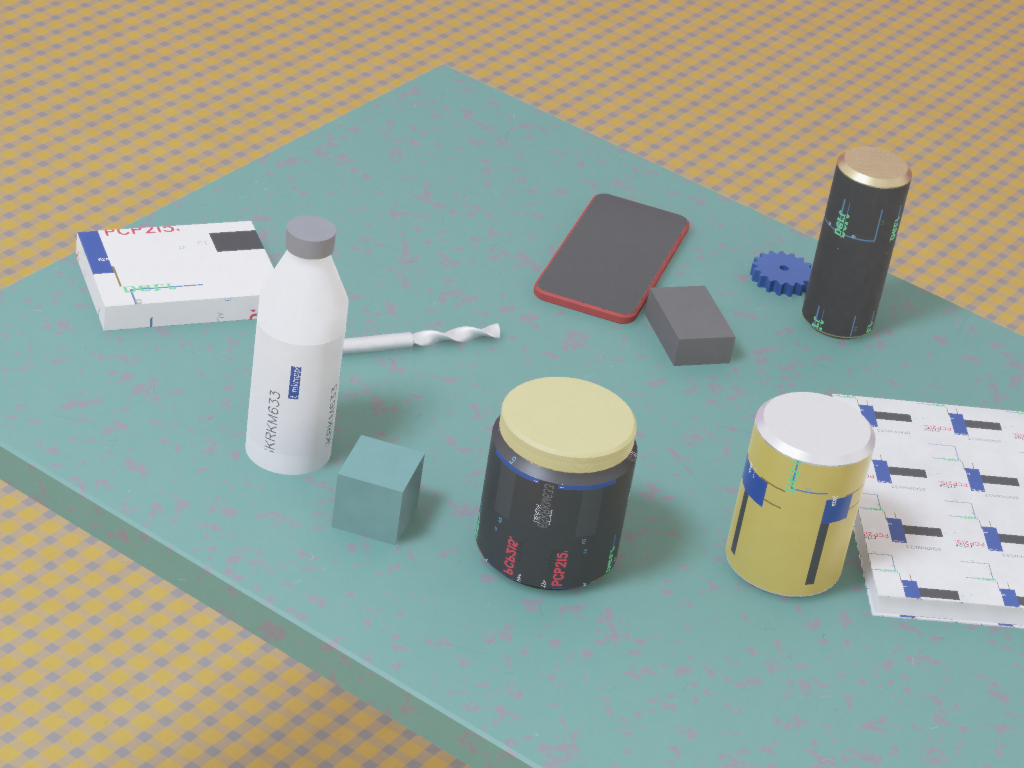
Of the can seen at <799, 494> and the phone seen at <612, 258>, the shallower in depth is the can.
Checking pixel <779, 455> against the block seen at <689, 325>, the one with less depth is pixel <779, 455>.
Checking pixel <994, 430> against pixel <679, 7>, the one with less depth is pixel <994, 430>.
